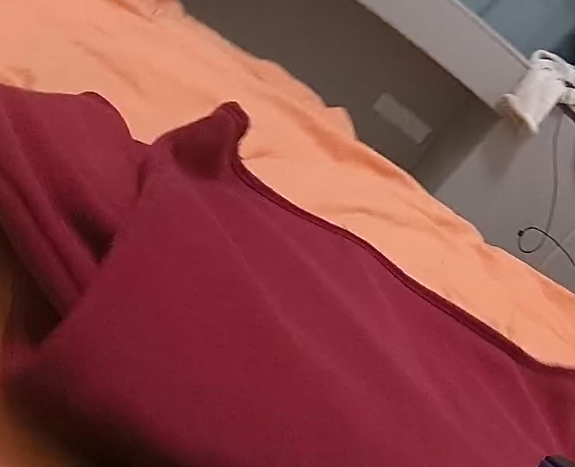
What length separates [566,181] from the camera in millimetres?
1831

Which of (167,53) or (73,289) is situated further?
(167,53)

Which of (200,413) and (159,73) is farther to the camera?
(159,73)

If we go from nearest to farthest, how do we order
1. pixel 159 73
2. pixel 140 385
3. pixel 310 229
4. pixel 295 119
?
pixel 140 385, pixel 310 229, pixel 159 73, pixel 295 119

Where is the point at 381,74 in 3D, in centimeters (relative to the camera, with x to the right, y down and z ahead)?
(36.8, -65.6, 229.2)

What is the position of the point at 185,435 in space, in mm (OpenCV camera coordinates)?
(-25, 46, 128)

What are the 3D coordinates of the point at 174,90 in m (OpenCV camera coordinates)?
(-0.095, -0.121, 0.470)

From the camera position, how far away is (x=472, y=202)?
6.213 ft

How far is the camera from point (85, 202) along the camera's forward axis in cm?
16.8

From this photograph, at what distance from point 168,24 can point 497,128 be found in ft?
4.843

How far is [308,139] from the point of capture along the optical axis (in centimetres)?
60.7

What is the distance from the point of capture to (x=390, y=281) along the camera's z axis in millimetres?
345

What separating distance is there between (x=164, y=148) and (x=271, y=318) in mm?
124

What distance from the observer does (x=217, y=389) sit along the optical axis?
0.141m

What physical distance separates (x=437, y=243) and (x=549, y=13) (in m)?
2.399

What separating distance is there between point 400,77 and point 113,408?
2324 mm

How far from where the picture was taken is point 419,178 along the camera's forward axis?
2211 millimetres

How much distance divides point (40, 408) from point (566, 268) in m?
2.090

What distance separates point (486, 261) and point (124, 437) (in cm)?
65.4

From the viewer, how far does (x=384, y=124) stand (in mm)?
2360

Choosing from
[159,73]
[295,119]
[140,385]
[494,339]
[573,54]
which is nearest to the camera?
[140,385]

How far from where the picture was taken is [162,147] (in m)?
0.259

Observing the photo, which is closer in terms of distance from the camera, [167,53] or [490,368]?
[490,368]
